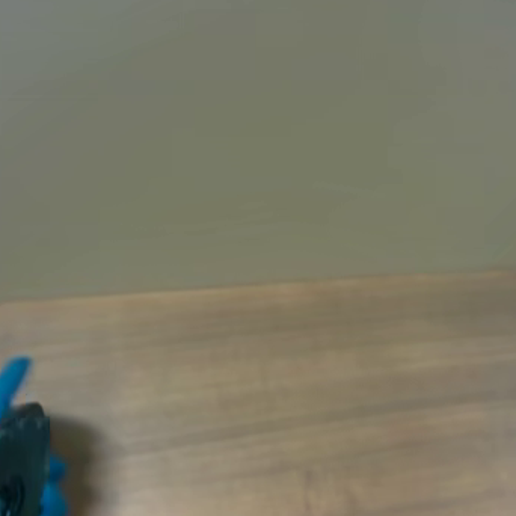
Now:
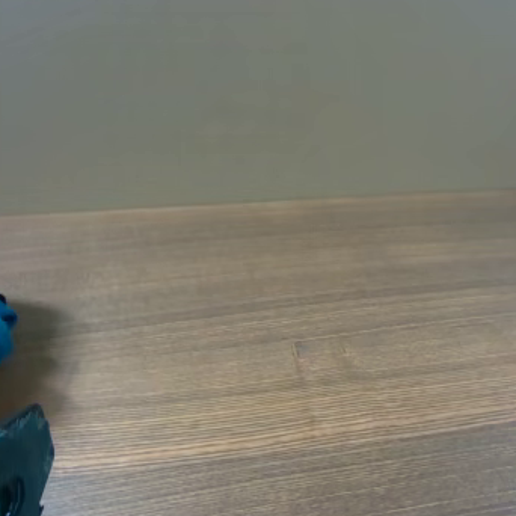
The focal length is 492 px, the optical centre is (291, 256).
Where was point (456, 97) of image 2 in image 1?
[461, 191]
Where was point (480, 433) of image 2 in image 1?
out of view
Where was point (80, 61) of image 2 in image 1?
[105, 174]
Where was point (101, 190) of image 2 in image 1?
[125, 279]
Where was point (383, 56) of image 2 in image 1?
[392, 159]
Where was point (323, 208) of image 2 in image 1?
[332, 294]
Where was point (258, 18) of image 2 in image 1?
[273, 133]
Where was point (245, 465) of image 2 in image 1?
out of view
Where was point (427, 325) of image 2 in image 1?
[422, 450]
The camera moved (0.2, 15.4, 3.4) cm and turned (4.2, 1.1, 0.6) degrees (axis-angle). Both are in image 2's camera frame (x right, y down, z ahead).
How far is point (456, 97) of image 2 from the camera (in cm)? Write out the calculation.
Same point in image 1: (461, 191)
Lens distortion: small
Without the rotation = (461, 191) rotated by (-4.2, -1.1, -0.6) degrees = (449, 226)
Parallax in y = 226 - 97 = 129 px
Pixels from centre = 226 - 256 = -30 px
Depth = (focal length * move down - pixels from centre * move ahead) / parallax = (492 * 15.4 - (-30) * 3.4) / 129 = (7576.8 - (-102)) / 129 = 7678.8 / 129 = 59.5 cm
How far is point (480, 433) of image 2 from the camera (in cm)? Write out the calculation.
Same point in image 1: out of view, so can't triangulate
Estimated depth ~ 30.9 cm
